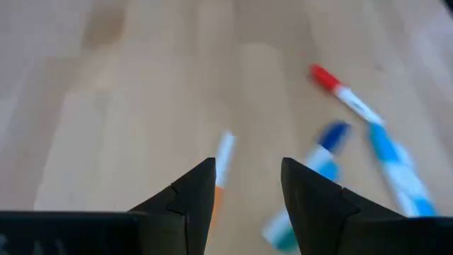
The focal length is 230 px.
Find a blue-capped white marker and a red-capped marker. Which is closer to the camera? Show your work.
Blue-capped white marker: pixel (279, 236), depth ≈ 17.9 cm
Red-capped marker: pixel (326, 80), depth ≈ 24.2 cm
Compare the depths: 17.9 < 24.2
Closer to the camera: blue-capped white marker
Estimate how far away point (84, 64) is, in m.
0.27
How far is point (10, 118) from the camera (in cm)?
23.5
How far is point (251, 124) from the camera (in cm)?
23.0
